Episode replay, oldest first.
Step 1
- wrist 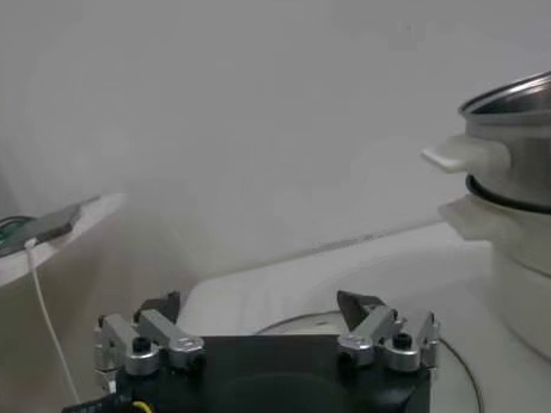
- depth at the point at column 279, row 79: 25.9 in.
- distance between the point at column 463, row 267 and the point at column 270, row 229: 12.5 in.
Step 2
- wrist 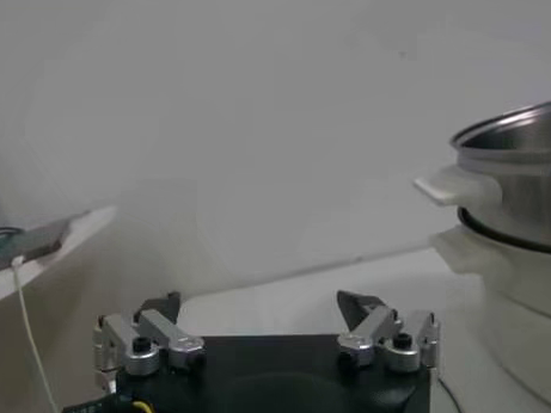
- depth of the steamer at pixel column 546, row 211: 10.9 in.
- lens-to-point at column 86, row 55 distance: 25.8 in.
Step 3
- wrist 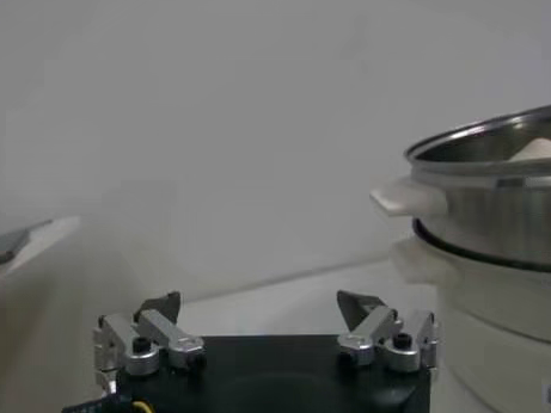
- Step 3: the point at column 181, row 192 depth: 27.0 in.
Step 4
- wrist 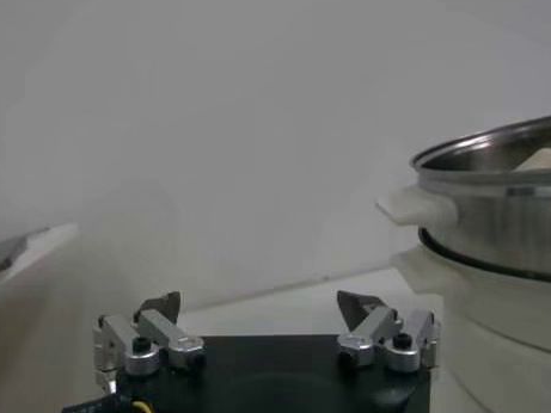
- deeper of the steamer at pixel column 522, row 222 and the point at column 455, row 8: The point at column 455, row 8.
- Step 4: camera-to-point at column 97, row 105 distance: 25.4 in.
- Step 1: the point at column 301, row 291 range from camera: 23.1 in.
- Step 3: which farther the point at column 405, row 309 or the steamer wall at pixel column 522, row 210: The point at column 405, row 309.
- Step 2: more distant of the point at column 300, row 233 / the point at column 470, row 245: The point at column 300, row 233.
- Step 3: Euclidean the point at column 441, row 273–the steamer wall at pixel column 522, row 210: 3.4 in.
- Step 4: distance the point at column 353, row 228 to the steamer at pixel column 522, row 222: 17.1 in.
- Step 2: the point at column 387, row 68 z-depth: 25.4 in.
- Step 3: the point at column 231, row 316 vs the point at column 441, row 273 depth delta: 11.2 in.
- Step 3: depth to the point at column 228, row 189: 27.0 in.
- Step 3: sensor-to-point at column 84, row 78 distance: 25.3 in.
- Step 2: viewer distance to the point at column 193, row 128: 26.6 in.
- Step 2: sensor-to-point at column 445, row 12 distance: 24.6 in.
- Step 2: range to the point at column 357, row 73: 25.5 in.
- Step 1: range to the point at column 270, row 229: 28.5 in.
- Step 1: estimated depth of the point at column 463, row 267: 21.2 in.
